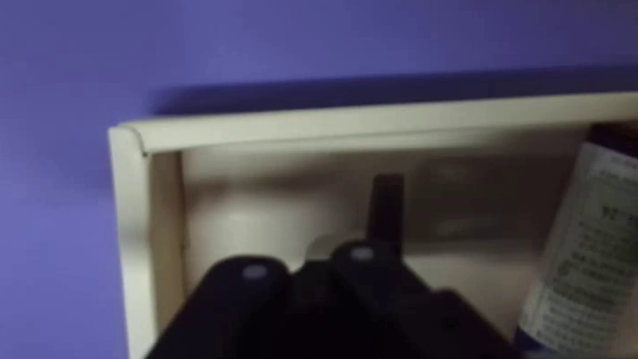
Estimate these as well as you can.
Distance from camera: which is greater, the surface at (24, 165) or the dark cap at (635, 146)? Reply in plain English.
The surface at (24, 165) is more distant.

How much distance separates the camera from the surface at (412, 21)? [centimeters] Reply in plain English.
Close to 16.7 cm.

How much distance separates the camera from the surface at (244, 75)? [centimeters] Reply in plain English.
Looks like 17.1 cm.

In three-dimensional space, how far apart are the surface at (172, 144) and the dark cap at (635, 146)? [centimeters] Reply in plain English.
Straight line: 10.8 cm.

